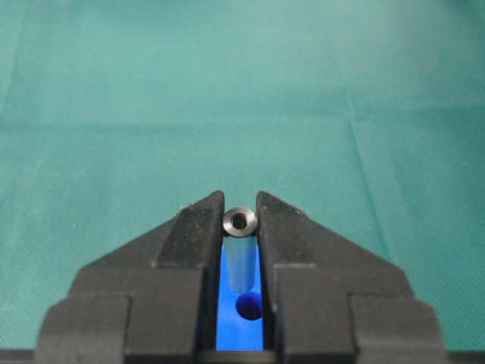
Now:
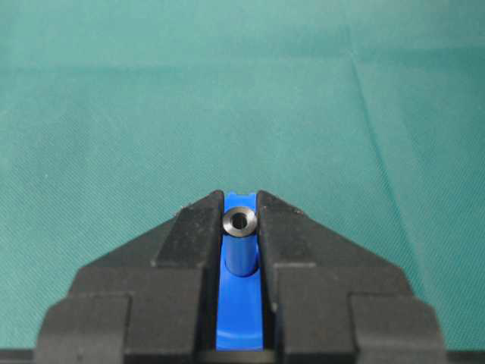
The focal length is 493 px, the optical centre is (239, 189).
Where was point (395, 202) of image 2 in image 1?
[387, 250]
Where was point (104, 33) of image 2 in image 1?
[126, 94]
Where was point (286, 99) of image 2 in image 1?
[289, 155]
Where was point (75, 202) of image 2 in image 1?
[100, 249]
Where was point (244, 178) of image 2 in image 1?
hidden
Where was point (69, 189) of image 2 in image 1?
[94, 237]
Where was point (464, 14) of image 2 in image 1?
[451, 76]
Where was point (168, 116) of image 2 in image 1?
[183, 170]
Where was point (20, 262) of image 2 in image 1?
[51, 303]
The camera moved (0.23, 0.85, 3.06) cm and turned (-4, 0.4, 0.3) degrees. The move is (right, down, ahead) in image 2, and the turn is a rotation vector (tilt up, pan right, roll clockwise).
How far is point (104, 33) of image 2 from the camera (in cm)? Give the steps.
Same point in image 1: (126, 94)
Lens distortion: small
Without the rotation = (126, 94) rotated by (4, -0.4, -0.3) degrees = (120, 58)
Shift in y = 58 - 33 = 25 px
Pixels from centre = 58 - 189 = -131 px
Depth = (focal length · move down - pixels from centre · move ahead) / shift = (493 · 0.85 - (-131) · 3.06) / 25 = (419.05 - (-400.86)) / 25 = 819.91 / 25 = 32.8 cm
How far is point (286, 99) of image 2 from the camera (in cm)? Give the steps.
Same point in image 1: (289, 155)
Lens distortion: small
Without the rotation = (289, 155) rotated by (4, -0.4, -0.3) degrees = (286, 120)
Shift in y = 120 - 99 = 21 px
Pixels from centre = 120 - 189 = -69 px
Depth = (focal length · move down - pixels from centre · move ahead) / shift = (493 · 0.85 - (-69) · 3.06) / 21 = (419.05 - (-211.14)) / 21 = 630.19 / 21 = 30.0 cm
